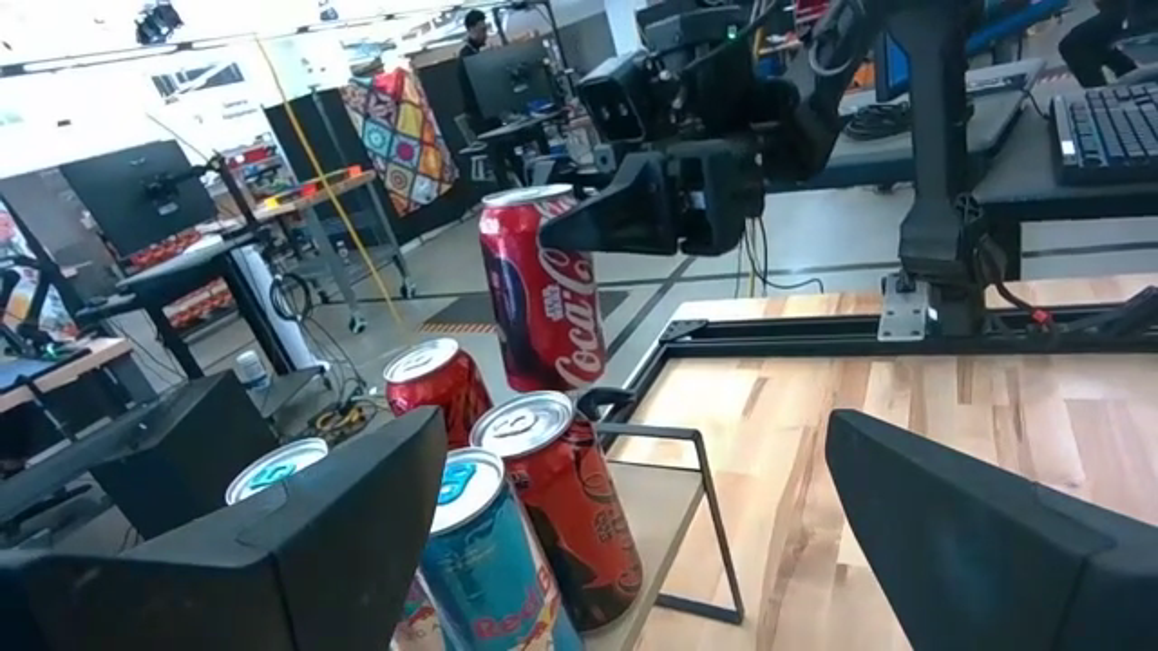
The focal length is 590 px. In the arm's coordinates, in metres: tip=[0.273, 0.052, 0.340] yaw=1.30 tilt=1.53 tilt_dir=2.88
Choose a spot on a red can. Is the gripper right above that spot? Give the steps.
Red can: pixel (540, 279)
Where the gripper would land: below the picture
Offset right in the picture ~ -0.044 m
Offset up in the picture ~ 0.220 m
Picture right, in the arm's axes = (cos(yaw), sin(yaw)) = (cos(1.30), sin(1.30)) = (0.267, 0.964)
Picture up, in the arm's axes = (-sin(yaw), cos(yaw)) = (-0.964, 0.267)
Move = offset right * picture right + offset up * picture up = -0.044 * (0.267, 0.964) + 0.220 * (-0.964, 0.267) = (-0.224, 0.016) m
Goal = tip + move = (0.273, 0.052) + (-0.224, 0.016) = (0.049, 0.068) m
Length of the move = sqrt((-0.224)**2 + 0.016**2) = 0.225 m
Lined up (within 0.02 m)? 0.225 >= 0.02, so no
